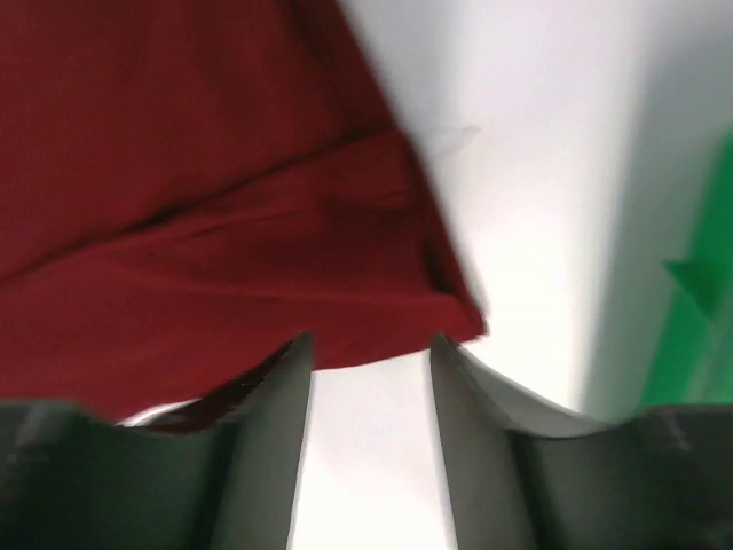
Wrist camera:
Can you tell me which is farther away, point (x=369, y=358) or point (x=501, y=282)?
point (x=369, y=358)
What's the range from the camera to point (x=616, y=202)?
166 mm
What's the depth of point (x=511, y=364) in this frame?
223 mm
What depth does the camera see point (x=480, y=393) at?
88 mm
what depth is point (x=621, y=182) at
162 mm
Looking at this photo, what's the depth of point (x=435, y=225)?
181 mm
